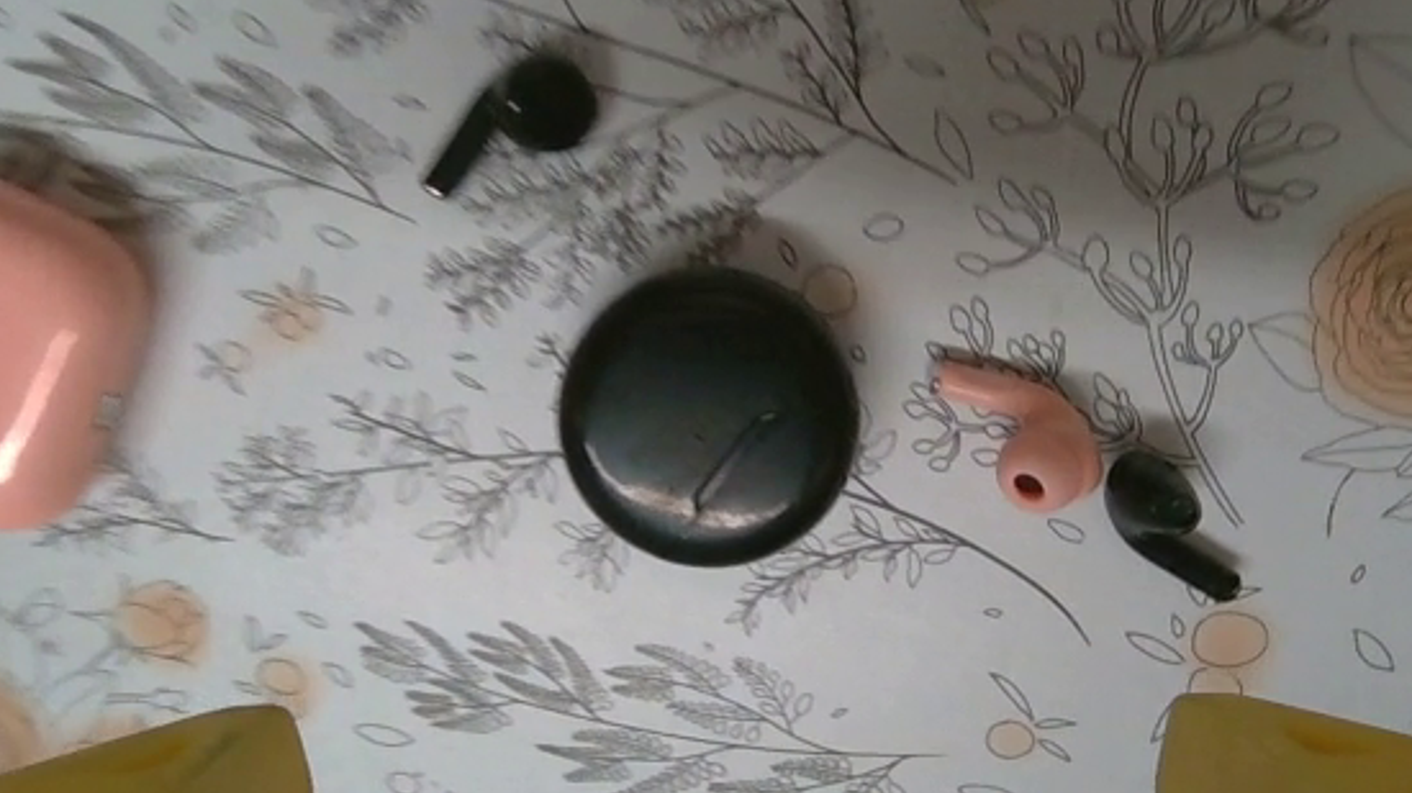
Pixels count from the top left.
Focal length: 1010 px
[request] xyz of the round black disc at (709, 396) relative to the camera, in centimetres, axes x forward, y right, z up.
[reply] 15.8, -0.2, -0.5
